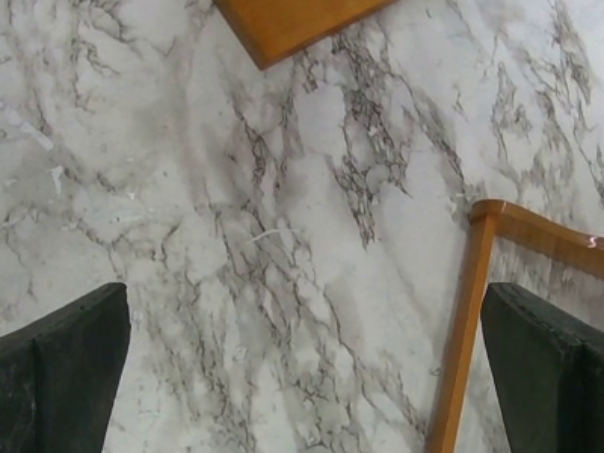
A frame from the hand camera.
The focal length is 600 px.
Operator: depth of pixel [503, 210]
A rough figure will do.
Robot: 43 cm
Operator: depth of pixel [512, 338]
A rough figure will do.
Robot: 12 cm
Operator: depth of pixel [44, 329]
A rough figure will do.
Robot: 11 cm
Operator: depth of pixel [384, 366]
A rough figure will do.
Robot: 41 cm
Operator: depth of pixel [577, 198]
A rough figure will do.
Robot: 51 cm
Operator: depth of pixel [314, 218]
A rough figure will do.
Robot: 42 cm
